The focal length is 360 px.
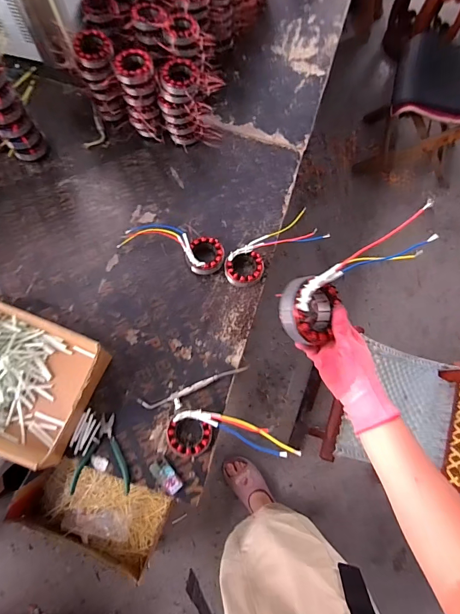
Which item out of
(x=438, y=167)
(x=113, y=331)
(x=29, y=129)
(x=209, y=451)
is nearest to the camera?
(x=209, y=451)

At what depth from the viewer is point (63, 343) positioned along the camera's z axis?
2.543 ft

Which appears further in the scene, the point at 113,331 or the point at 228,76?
the point at 228,76

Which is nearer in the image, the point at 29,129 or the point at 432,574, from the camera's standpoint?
the point at 432,574

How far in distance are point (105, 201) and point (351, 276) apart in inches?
38.33

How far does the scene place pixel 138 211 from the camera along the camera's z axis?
0.911 metres

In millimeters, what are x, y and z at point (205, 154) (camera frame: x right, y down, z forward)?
(-66, -405, 971)

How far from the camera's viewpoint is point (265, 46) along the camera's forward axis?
1128 mm

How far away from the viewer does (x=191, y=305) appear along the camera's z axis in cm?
82.6

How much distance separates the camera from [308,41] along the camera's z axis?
1134 mm

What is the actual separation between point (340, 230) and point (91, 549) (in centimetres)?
138.9

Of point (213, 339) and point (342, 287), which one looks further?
point (342, 287)

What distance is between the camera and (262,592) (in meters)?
0.545

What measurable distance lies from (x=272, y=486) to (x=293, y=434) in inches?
7.31

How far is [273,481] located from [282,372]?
36.6 centimetres

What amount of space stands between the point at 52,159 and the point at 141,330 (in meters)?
0.552

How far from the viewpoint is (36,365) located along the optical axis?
29.27 inches

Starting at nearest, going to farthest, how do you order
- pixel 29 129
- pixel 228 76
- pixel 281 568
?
pixel 281 568
pixel 29 129
pixel 228 76

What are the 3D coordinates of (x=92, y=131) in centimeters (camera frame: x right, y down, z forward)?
(-37.6, -47.7, 98.2)

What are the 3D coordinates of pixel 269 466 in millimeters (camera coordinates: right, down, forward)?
(132, 535, 1207)

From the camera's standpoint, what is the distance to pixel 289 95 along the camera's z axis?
1.061 m

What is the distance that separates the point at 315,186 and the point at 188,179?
2.759ft

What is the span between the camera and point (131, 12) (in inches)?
35.23
